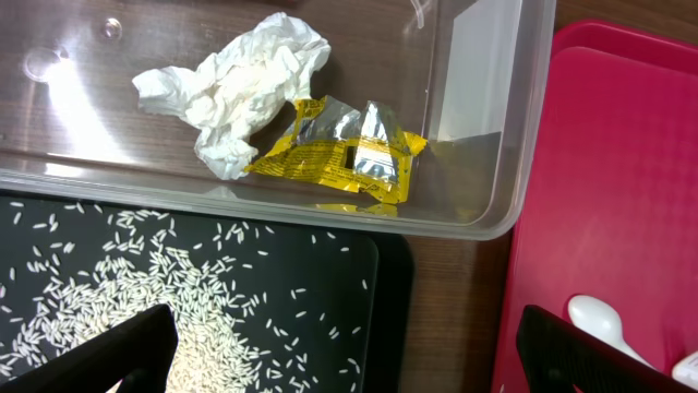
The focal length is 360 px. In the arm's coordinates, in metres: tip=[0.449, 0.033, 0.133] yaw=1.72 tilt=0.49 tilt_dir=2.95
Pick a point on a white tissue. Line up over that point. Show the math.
White tissue: at (226, 97)
Going straight down, the gripper lands at: (310, 250)
Gap right in the picture ≈ -0.048 m
Gap up in the picture ≈ 0.088 m
Picture right, in the arm's axes = (cos(yaw), sin(yaw)) = (cos(1.72), sin(1.72)) = (-0.149, 0.989)
Picture up, in the arm's axes = (-sin(yaw), cos(yaw)) = (-0.989, -0.149)
Move = gap right · picture right + gap up · picture up = -0.048 · (-0.149, 0.989) + 0.088 · (-0.989, -0.149) = (-0.080, -0.061) m
Target = tip + move = (0.449, 0.033) + (-0.080, -0.061) = (0.369, -0.028) m
Length of the move = √((-0.080)² + (-0.061)²) = 0.101 m
Already lined up (within 0.02 m)? 0.101 ≥ 0.02, so no
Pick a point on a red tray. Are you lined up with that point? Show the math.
Red tray: at (606, 229)
Going straight down, the gripper lands at: (310, 250)
Gap right in the picture ≈ 0.235 m
Gap up in the picture ≈ 0.011 m
Picture right, in the arm's axes = (cos(yaw), sin(yaw)) = (cos(1.72), sin(1.72)) = (-0.149, 0.989)
Picture up, in the arm's axes = (-sin(yaw), cos(yaw)) = (-0.989, -0.149)
Move = gap right · picture right + gap up · picture up = 0.235 · (-0.149, 0.989) + 0.011 · (-0.989, -0.149) = (-0.046, 0.231) m
Target = tip + move = (0.449, 0.033) + (-0.046, 0.231) = (0.403, 0.264) m
Length of the move = √((-0.046)² + 0.231²) = 0.236 m
Lined up (within 0.02 m)? 0.236 ≥ 0.02, so no
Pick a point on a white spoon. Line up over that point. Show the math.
White spoon: at (594, 317)
Going straight down, the gripper lands at: (310, 250)
Gap right in the picture ≈ 0.219 m
Gap up in the picture ≈ -0.055 m
Picture right, in the arm's axes = (cos(yaw), sin(yaw)) = (cos(1.72), sin(1.72)) = (-0.149, 0.989)
Picture up, in the arm's axes = (-sin(yaw), cos(yaw)) = (-0.989, -0.149)
Move = gap right · picture right + gap up · picture up = 0.219 · (-0.149, 0.989) + (-0.055) · (-0.989, -0.149) = (0.022, 0.225) m
Target = tip + move = (0.449, 0.033) + (0.022, 0.225) = (0.471, 0.258) m
Length of the move = √(0.022² + 0.225²) = 0.226 m
Already lined up (within 0.02 m)? 0.226 ≥ 0.02, so no
